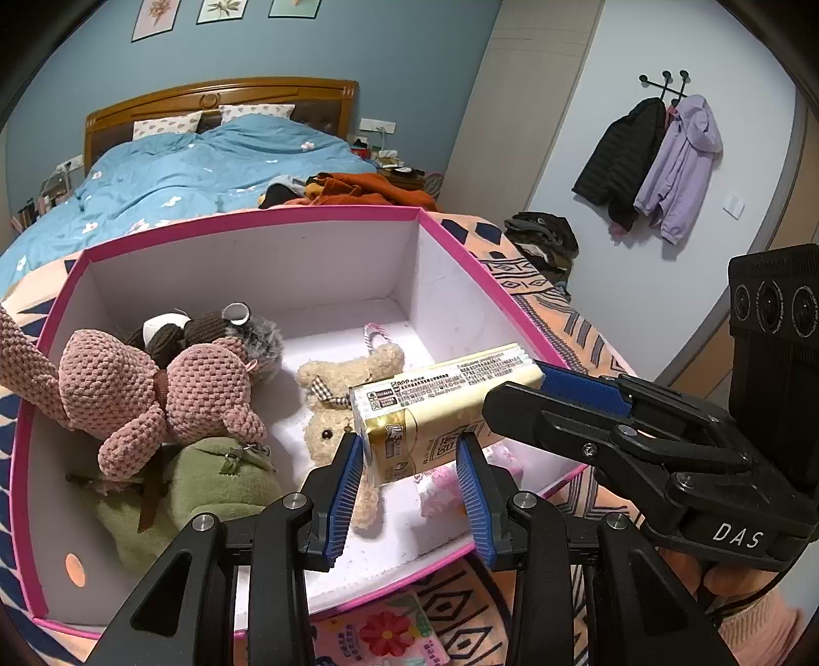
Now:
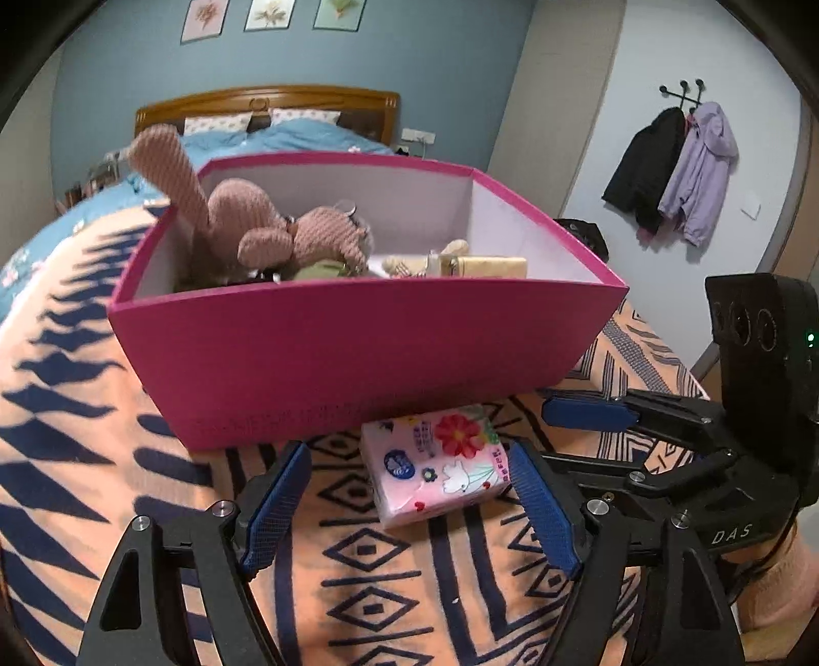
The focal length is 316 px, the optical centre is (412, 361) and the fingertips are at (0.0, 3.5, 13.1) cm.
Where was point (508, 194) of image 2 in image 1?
[463, 254]
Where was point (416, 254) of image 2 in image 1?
[349, 333]
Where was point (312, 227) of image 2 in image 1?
[184, 386]
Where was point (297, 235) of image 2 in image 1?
[169, 400]
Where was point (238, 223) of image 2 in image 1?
[93, 419]
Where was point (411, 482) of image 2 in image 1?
out of view
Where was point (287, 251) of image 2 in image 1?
[155, 442]
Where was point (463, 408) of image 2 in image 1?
[393, 599]
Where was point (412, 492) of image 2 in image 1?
out of view
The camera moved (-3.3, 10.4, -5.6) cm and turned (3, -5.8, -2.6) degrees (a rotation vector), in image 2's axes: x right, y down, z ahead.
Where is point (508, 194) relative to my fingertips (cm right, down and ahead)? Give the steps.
Same point in image 1: (463, 254)
Lens distortion: too large to triangulate
Estimated depth ≈ 27.4 cm
Right of the camera ≈ 9.6 cm
Down from the camera ≈ -16.7 cm
From the fingertips = (right, down, depth) − fingertips = (9.6, -16.7, 27.4) − (0.0, 3.5, 13.1) = (9.6, -20.2, 14.3) cm
Between the fingers? no
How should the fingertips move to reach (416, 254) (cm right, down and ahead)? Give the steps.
Same point in image 1: (349, 333)
Lens distortion: small
Corrected for the turn = (349, 333) rotated by (-3, 5.8, 2.6) degrees = (383, 348)
Shift in y = 348 − 254 = 94 px
Pixels from centre = 348 − 361 = -13 px
Depth = (focal length × move down − pixels from centre × move ahead) / shift = (316 × 10.4 − (-13) × (-5.6)) / 94 = (3286.4 − 72.8) / 94 = 3213.6 / 94 = 34.2 cm
Right of the camera ≈ 0.6 cm
Down from the camera ≈ -12.0 cm
From the fingertips = (right, down, depth) − fingertips = (0.6, -12.0, 34.2) − (0.0, 3.5, 13.1) = (0.6, -15.5, 21.1) cm
Between the fingers? no
